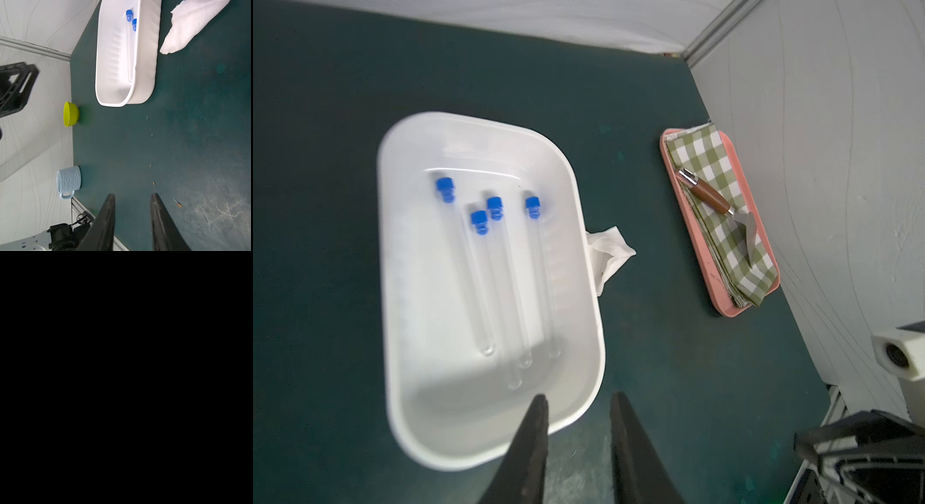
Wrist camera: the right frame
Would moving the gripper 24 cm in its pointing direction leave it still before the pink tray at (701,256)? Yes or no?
Yes
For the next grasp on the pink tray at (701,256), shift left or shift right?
Right, I think.
